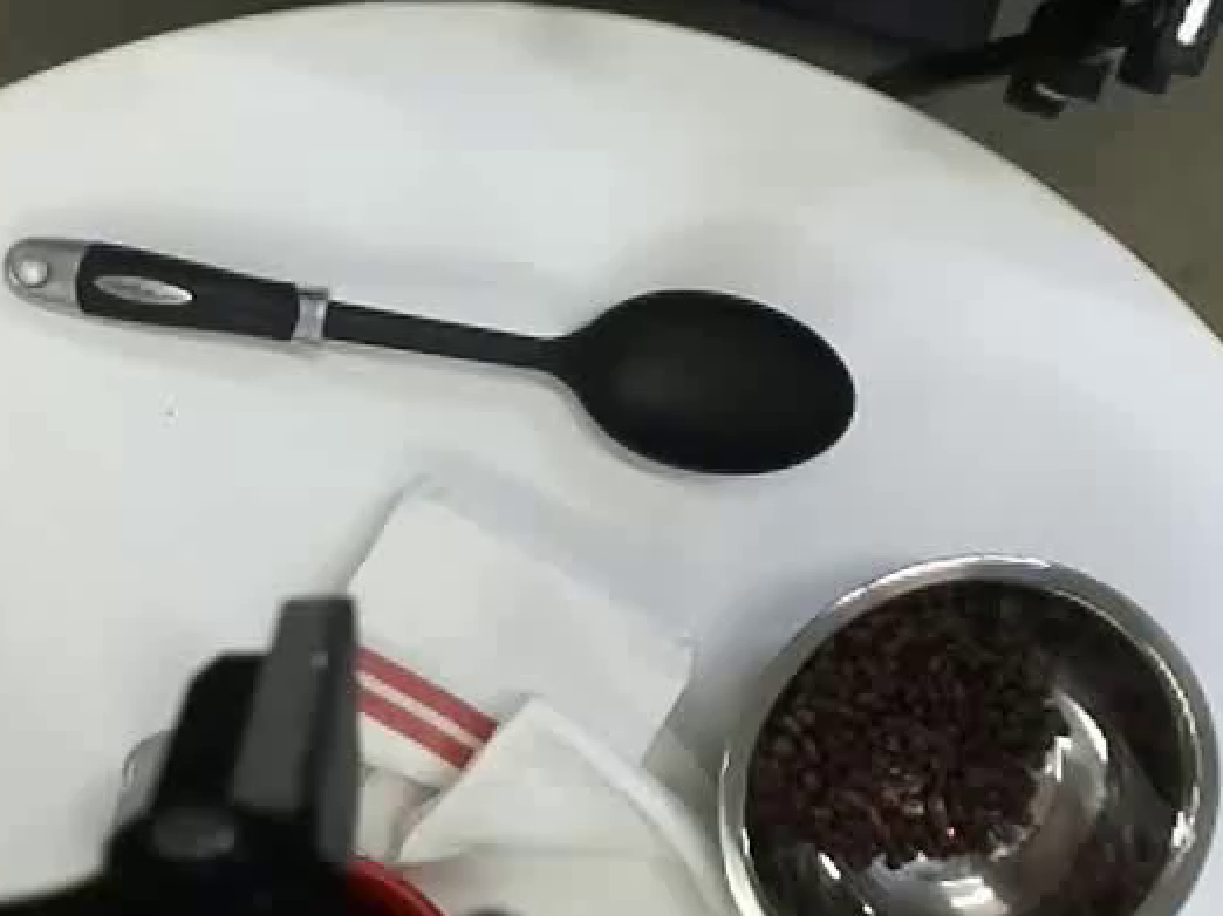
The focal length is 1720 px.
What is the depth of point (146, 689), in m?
0.729
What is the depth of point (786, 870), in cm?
68.7
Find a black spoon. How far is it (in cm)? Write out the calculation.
Pixel: (699, 371)
Opposite edges: (14, 243), (850, 410)
Span in the image = √((850 − 14)² + (410 − 243)²) = 853 px
True span ≈ 34.4 cm
Distance = focal length × true span ÷ span in the image = 1720 × 34.4 ÷ 853 = 69.4 cm
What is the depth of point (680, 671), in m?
0.705
